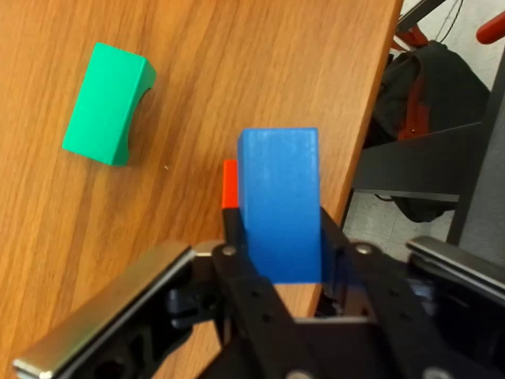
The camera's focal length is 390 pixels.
1. how long is the blue block actually, not in the image
Answer in cm.
6.2 centimetres
2. Could you tell me whether the blue block would fit into a gap 1.7 centimetres wide?
No
